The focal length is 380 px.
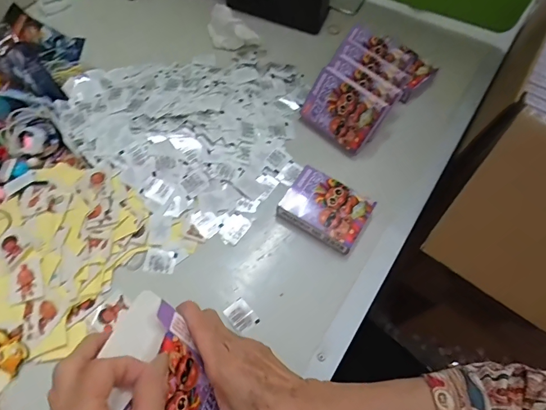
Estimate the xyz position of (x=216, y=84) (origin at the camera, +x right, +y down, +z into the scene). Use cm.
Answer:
(-7.2, -15.5, 49.3)

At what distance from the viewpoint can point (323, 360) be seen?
0.37m

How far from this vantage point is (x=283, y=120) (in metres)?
0.49

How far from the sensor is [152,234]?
41.4cm

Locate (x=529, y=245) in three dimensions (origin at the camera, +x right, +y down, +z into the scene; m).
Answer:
(0.314, 0.049, 0.471)

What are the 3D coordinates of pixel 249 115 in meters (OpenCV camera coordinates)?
(-0.029, -0.113, 0.483)

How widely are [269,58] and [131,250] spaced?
339 mm

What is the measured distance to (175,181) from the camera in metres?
0.43

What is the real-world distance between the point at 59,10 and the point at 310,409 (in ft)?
2.04

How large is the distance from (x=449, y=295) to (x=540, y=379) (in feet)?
1.28

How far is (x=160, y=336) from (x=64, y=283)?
0.15m

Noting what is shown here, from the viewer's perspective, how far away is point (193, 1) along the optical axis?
1.907 ft

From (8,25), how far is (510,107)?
0.60 metres

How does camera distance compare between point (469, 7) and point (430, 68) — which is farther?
point (469, 7)

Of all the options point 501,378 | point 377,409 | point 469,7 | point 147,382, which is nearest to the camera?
point 147,382

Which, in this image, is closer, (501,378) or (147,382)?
(147,382)

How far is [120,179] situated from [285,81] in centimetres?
25.2

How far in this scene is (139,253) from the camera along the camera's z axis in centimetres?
40.7

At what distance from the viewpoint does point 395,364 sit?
0.53 metres

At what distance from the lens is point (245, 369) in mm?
288

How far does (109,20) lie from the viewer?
56.9cm

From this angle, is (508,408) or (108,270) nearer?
(508,408)

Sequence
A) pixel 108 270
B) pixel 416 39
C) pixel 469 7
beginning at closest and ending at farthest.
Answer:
1. pixel 108 270
2. pixel 416 39
3. pixel 469 7
